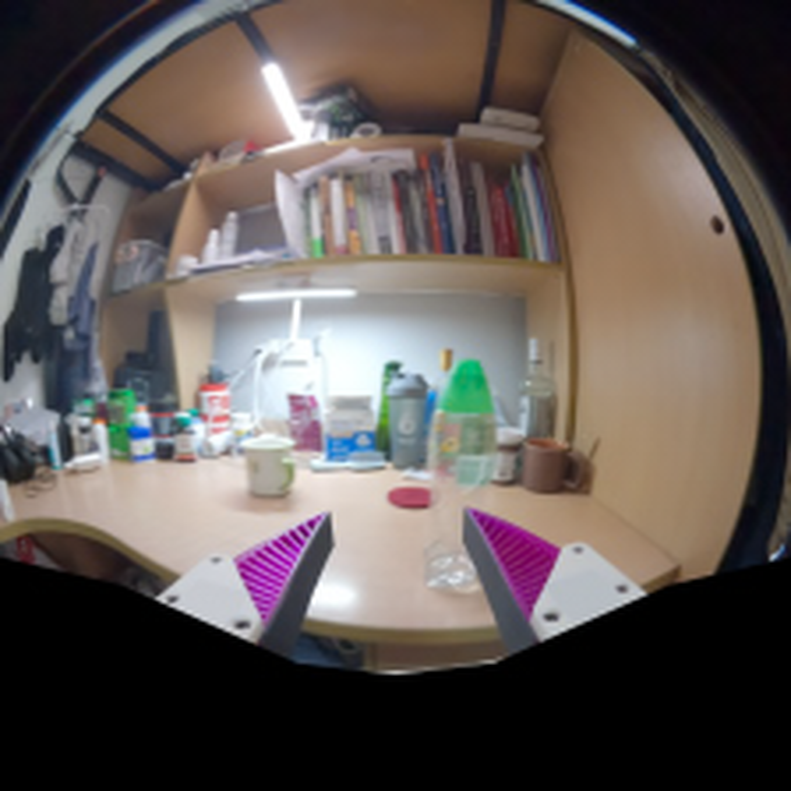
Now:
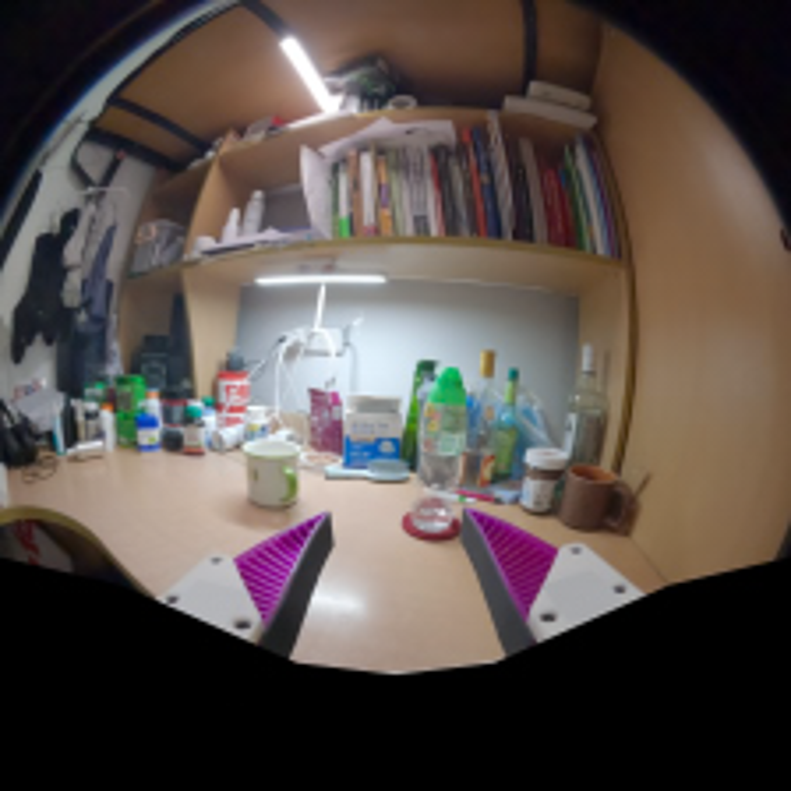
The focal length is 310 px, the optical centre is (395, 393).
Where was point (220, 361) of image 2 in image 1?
[201, 375]
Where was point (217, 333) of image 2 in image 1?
[196, 348]
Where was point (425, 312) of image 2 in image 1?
[387, 320]
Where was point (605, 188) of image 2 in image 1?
[547, 201]
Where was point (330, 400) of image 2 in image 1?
[308, 403]
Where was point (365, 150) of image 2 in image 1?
[334, 176]
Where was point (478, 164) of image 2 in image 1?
[434, 187]
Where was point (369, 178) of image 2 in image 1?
[338, 202]
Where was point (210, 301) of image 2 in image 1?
[189, 318]
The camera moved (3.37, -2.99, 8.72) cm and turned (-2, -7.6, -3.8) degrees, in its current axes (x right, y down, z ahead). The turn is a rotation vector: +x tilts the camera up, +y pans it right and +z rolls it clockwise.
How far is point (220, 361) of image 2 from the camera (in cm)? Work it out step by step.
Same point in image 1: (201, 375)
Lens distortion: too large to triangulate
Depth ≈ 80.2 cm
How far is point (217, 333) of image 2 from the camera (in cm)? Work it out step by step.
Same point in image 1: (196, 348)
Lens distortion: too large to triangulate
Depth ≈ 76.9 cm
